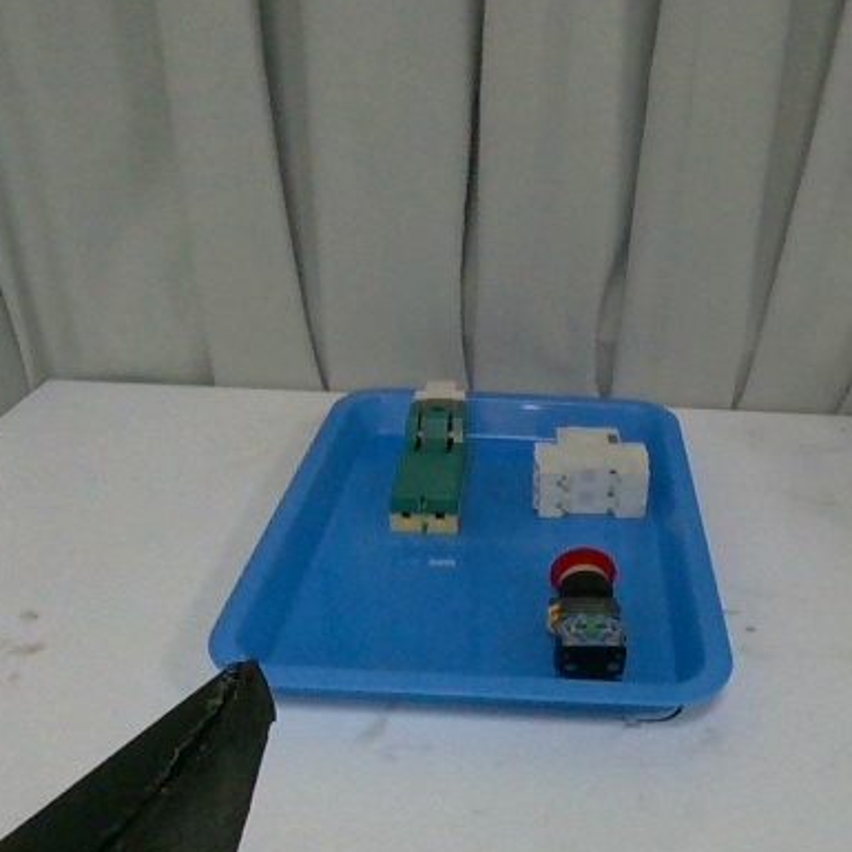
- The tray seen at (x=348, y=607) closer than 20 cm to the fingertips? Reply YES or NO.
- NO
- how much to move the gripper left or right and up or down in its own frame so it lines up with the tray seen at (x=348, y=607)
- 11.5 cm to the left, then 24.8 cm down
